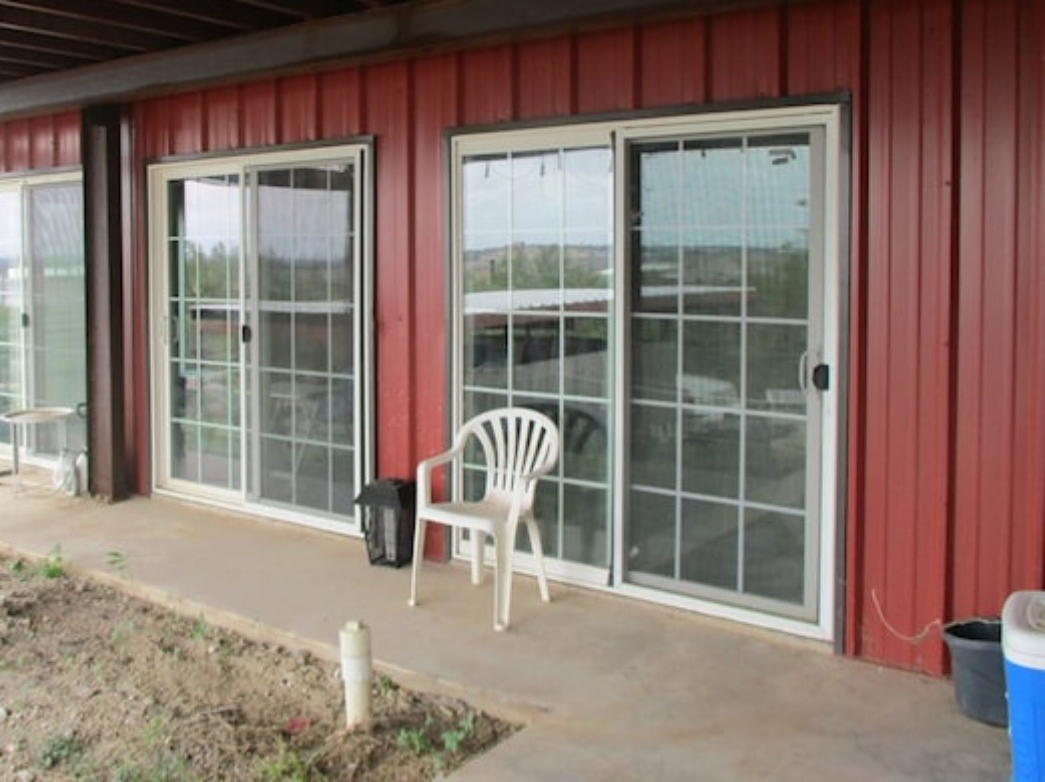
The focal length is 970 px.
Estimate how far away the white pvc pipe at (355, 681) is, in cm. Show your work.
Opposite edges: (354, 620), (357, 729)
Real size ≈ 31.9 cm
Size in pixels = √((357 - 354)² + (729 - 620)²) = 109 px
Distance = focal length × real size / size in pixels = 970 × 31.9 / 109 = 283.9 cm
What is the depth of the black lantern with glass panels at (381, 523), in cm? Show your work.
Opposite edges: (386, 478), (386, 566)
Real size ≈ 38.3 cm
Size in pixels = 566 - 478 = 88 px
Distance = focal length × real size / size in pixels = 970 × 38.3 / 88 = 422.2 cm
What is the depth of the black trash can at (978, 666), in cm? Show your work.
Opposite edges: (976, 617), (985, 724)
Real size ≈ 30.6 cm
Size in pixels = √((985 - 976)² + (724 - 617)²) = 107 px
Distance = focal length × real size / size in pixels = 970 × 30.6 / 107 = 277.4 cm
